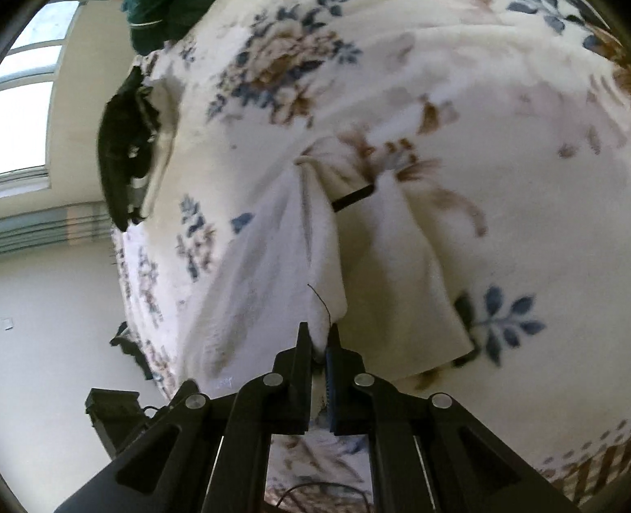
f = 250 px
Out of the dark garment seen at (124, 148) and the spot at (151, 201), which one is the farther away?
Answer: The spot at (151, 201)
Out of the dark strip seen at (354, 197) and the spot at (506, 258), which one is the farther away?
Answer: The dark strip seen at (354, 197)
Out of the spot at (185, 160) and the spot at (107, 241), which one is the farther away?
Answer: The spot at (107, 241)
